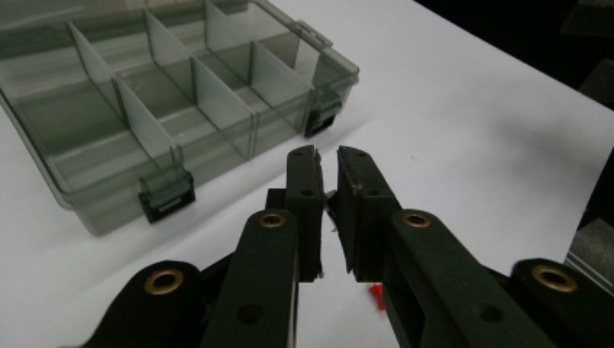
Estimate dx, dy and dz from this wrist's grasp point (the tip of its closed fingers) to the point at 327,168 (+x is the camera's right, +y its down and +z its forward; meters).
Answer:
(0.010, 0.001, 0.114)

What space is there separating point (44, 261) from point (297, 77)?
0.170 meters

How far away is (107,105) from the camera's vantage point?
7.12 inches

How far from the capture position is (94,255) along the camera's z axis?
15.4 cm

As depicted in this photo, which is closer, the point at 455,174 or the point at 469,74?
the point at 455,174

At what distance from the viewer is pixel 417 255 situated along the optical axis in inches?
2.44

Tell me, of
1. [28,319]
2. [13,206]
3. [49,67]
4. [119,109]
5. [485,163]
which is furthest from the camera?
[485,163]

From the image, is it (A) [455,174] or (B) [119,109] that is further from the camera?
(A) [455,174]

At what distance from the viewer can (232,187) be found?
0.195m

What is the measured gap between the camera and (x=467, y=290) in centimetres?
5.3

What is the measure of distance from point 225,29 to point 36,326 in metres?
0.215

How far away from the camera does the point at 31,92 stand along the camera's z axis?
0.672 ft

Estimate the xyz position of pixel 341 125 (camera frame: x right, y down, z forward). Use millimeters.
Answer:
(27, -39, 253)

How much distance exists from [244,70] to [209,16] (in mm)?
58

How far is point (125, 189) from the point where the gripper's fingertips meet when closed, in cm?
9.4

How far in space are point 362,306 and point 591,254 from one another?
1474 mm

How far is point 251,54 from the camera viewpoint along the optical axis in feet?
0.760

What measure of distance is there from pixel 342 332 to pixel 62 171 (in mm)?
177

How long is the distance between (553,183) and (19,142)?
1.283 ft

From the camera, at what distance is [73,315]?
5.37 inches

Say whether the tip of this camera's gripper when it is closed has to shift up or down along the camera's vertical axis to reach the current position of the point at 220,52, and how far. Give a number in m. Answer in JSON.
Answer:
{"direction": "up", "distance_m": 0.077}

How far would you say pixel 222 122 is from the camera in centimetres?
21.0

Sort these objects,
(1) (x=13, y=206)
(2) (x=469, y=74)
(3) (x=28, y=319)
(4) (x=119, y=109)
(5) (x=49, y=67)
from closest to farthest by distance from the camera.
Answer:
(3) (x=28, y=319)
(1) (x=13, y=206)
(4) (x=119, y=109)
(5) (x=49, y=67)
(2) (x=469, y=74)

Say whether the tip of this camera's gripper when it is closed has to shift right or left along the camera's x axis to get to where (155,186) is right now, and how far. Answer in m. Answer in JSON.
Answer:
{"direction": "left", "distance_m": 0.078}

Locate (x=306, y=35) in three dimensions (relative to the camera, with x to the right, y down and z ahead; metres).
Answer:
(-0.001, -0.111, 0.251)

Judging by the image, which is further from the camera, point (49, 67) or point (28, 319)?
point (49, 67)

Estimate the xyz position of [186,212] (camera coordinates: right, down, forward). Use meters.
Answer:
(-0.069, 0.022, 0.178)
